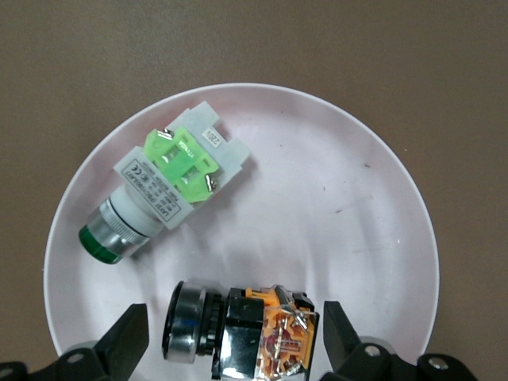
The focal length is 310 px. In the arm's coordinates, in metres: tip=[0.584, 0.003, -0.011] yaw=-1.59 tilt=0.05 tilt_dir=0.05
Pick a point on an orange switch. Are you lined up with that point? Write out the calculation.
Orange switch: at (245, 329)
Spot straight below the gripper: (237, 310)
Gap right in the picture ≈ 0.006 m
Gap up in the picture ≈ 0.004 m
Picture right, in the arm's axes = (cos(yaw), sin(yaw)) = (cos(-1.59), sin(-1.59)) = (-0.019, -1.000)
Picture up, in the arm's axes = (-sin(yaw), cos(yaw)) = (1.000, -0.019)
Move = gap right × picture right + gap up × picture up = 0.006 × (-0.019, -1.000) + 0.004 × (1.000, -0.019) = (0.004, -0.006) m
New position = tip + move = (0.584, 0.003) + (0.004, -0.006) = (0.588, -0.003) m
Distance to move = √(0.004² + (-0.006)²) = 0.007 m
Lined up (within 0.02 m)? 0.007 < 0.02, so yes
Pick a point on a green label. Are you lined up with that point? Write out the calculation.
Green label: at (171, 178)
Spot straight below the gripper: (237, 310)
Gap right in the picture ≈ -0.024 m
Gap up in the picture ≈ 0.072 m
Picture right, in the arm's axes = (cos(yaw), sin(yaw)) = (cos(-1.59), sin(-1.59)) = (-0.019, -1.000)
Picture up, in the arm's axes = (-sin(yaw), cos(yaw)) = (1.000, -0.019)
Move = gap right × picture right + gap up × picture up = -0.024 × (-0.019, -1.000) + 0.072 × (1.000, -0.019) = (0.072, 0.023) m
New position = tip + move = (0.584, 0.003) + (0.072, 0.023) = (0.656, 0.026) m
Distance to move = √(0.072² + 0.023²) = 0.076 m
Lined up (within 0.02 m)? 0.076 ≥ 0.02, so no
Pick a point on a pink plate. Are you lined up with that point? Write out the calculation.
Pink plate: at (340, 199)
Spot straight below the gripper: (237, 310)
Gap right in the picture ≈ 0.056 m
Gap up in the picture ≈ 0.058 m
Picture right, in the arm's axes = (cos(yaw), sin(yaw)) = (cos(-1.59), sin(-1.59)) = (-0.019, -1.000)
Picture up, in the arm's axes = (-sin(yaw), cos(yaw)) = (1.000, -0.019)
Move = gap right × picture right + gap up × picture up = 0.056 × (-0.019, -1.000) + 0.058 × (1.000, -0.019) = (0.057, -0.057) m
New position = tip + move = (0.584, 0.003) + (0.057, -0.057) = (0.641, -0.054) m
Distance to move = √(0.057² + (-0.057)²) = 0.081 m
Lined up (within 0.02 m)? 0.081 ≥ 0.02, so no
